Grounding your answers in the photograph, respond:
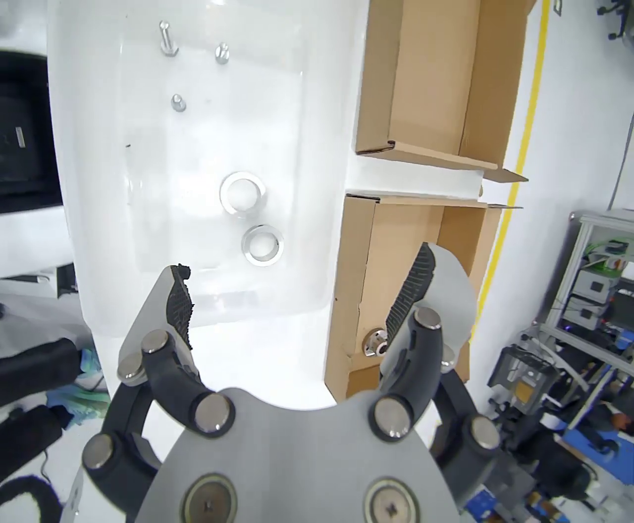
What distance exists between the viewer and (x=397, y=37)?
22.2 centimetres

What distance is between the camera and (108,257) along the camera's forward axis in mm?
238

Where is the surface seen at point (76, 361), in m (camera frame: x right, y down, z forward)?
(-0.774, 0.370, 0.779)

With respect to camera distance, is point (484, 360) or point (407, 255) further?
point (484, 360)

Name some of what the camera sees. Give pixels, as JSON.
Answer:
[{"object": "clear sheet", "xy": [149, 222]}]

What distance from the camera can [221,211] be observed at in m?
0.266

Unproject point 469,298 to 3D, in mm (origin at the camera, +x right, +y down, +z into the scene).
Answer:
(63, 18, 88)

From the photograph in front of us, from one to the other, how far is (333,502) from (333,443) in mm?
10

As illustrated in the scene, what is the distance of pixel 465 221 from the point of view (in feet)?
1.218

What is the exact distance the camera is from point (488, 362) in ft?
7.422

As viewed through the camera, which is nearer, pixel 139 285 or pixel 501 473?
pixel 139 285

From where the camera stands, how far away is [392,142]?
0.249 metres

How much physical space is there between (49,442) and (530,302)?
346.9cm

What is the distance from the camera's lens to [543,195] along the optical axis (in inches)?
70.60

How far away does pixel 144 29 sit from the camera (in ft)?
0.641

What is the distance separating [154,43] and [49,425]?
119.1 centimetres

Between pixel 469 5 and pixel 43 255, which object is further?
pixel 43 255

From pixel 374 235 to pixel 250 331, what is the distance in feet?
0.733
